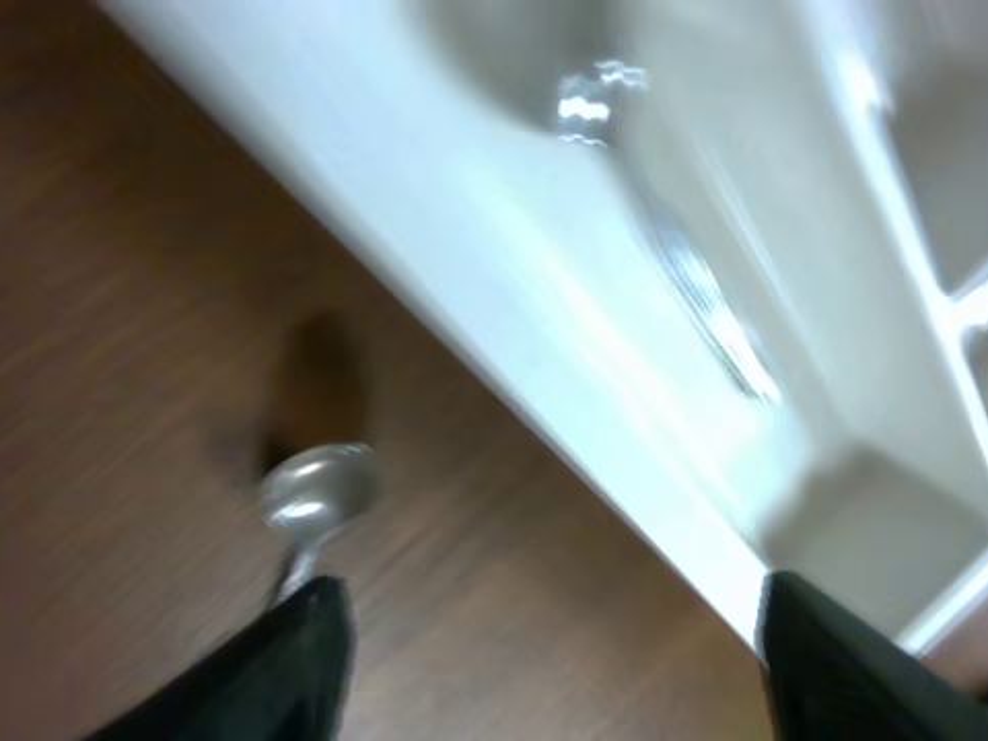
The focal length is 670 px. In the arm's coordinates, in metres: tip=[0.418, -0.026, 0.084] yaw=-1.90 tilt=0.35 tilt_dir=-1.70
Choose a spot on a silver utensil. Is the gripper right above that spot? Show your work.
Silver utensil: at (595, 91)
Where the gripper would land: (436, 371)
Gap right in the image ≈ 0.043 m
Gap up in the image ≈ 0.070 m
Image right, in the arm's axes = (cos(yaw), sin(yaw)) = (cos(-1.90), sin(-1.90)) = (-0.323, -0.946)
Image up, in the arm's axes = (-sin(yaw), cos(yaw)) = (0.946, -0.323)
Move = gap right × image right + gap up × image up = 0.043 × (-0.323, -0.946) + 0.070 × (0.946, -0.323) = (0.052, -0.063) m
New position = tip + move = (0.418, -0.026) + (0.052, -0.063) = (0.470, -0.089) m
Length of the move = √(0.052² + (-0.063)²) = 0.082 m
Lined up (within 0.02 m)? 0.082 ≥ 0.02, so no
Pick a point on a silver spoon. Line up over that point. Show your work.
Silver spoon: at (318, 490)
Where the gripper would land: (436, 371)
Gap right in the image ≈ -0.033 m
Gap up in the image ≈ -0.029 m
Image right, in the arm's axes = (cos(yaw), sin(yaw)) = (cos(-1.90), sin(-1.90)) = (-0.323, -0.946)
Image up, in the arm's axes = (-sin(yaw), cos(yaw)) = (0.946, -0.323)
Move = gap right × image right + gap up × image up = -0.033 × (-0.323, -0.946) + (-0.029) × (0.946, -0.323) = (-0.017, 0.041) m
New position = tip + move = (0.418, -0.026) + (-0.017, 0.041) = (0.401, 0.015) m
Length of the move = √((-0.017)² + 0.041²) = 0.044 m
Lined up before the move (within 0.02 m)? 0.044 ≥ 0.02, so no
